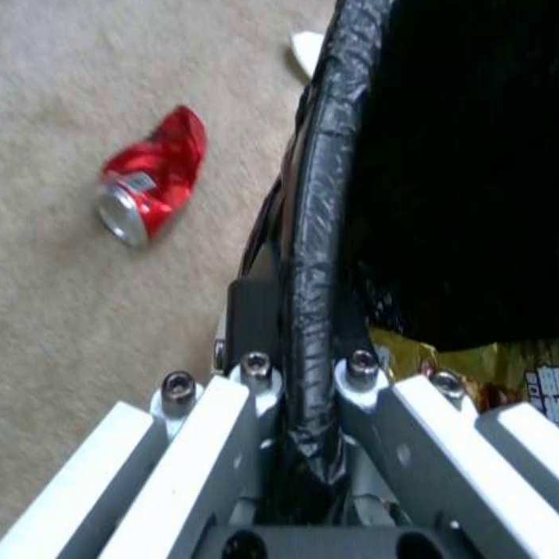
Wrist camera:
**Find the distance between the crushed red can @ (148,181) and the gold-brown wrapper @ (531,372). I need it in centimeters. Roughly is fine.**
Approximately 30 centimeters.

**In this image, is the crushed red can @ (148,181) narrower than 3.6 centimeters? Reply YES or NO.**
NO

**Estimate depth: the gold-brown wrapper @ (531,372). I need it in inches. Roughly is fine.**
Approximately 9 inches.

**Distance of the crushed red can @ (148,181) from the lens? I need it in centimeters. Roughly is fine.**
The depth is 35 centimeters.

